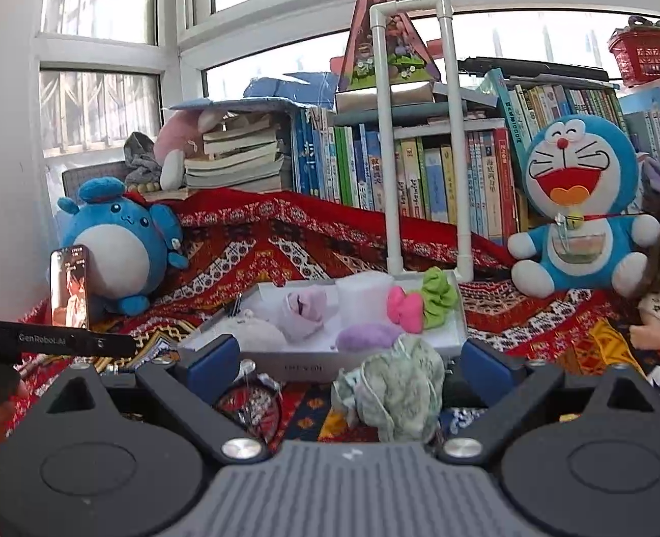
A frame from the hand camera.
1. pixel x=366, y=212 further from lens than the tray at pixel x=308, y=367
Yes
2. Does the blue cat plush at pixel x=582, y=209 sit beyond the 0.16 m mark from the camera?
Yes
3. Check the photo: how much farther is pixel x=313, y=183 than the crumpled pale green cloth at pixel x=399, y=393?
Approximately 0.350 m.
